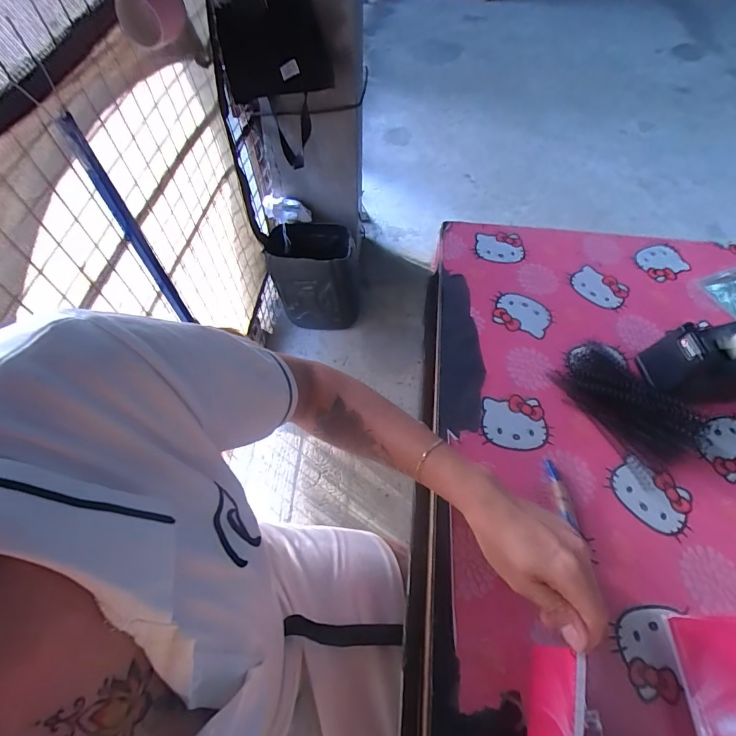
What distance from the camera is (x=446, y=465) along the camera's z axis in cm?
38.5

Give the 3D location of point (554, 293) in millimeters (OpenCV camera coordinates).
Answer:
(285, -113, 648)

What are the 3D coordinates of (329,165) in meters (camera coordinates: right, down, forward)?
(-0.130, -0.687, 1.439)

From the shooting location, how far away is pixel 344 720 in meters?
0.50

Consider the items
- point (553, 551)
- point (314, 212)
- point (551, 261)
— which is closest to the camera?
point (553, 551)

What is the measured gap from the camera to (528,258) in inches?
27.08

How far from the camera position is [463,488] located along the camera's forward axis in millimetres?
370

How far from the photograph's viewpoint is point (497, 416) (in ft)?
1.73

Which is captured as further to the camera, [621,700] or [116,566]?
[621,700]

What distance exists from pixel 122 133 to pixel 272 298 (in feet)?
3.20

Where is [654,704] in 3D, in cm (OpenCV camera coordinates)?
(25.5, 30.0, 37.7)

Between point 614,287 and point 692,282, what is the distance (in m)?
0.12

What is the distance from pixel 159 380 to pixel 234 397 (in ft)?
0.27

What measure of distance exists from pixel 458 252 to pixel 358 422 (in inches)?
15.58

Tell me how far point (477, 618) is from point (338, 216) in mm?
1384

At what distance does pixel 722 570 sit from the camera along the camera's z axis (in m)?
0.44

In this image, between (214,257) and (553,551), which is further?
(214,257)

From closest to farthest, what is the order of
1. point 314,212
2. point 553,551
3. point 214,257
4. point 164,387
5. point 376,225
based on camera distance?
point 164,387 < point 553,551 < point 214,257 < point 314,212 < point 376,225

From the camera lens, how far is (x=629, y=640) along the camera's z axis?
1.316 ft

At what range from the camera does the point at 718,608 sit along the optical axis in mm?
420

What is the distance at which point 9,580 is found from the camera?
0.17 meters

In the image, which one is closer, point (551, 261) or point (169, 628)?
point (169, 628)

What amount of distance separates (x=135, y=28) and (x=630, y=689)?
1.12 metres
